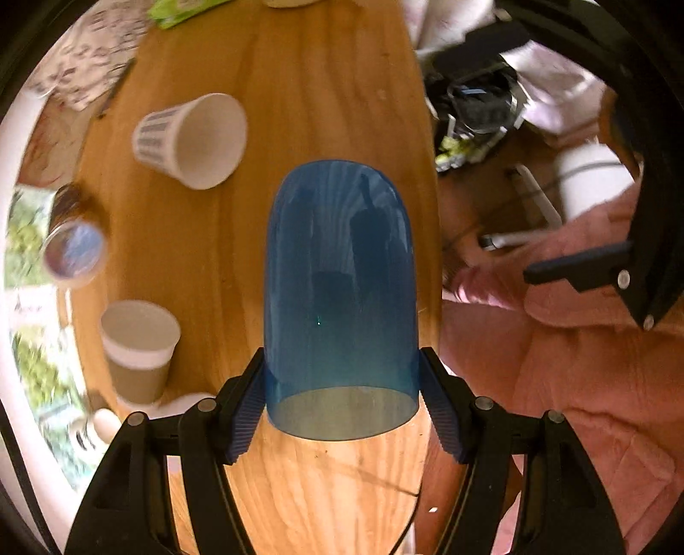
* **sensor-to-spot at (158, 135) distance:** 128 mm
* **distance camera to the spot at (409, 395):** 91 mm
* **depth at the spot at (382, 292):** 88 mm
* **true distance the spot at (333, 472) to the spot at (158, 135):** 308 mm
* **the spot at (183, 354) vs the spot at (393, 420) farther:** the spot at (183, 354)
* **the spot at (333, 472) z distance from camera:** 193 mm
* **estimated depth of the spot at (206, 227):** 188 mm
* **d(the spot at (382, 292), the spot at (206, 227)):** 167 mm
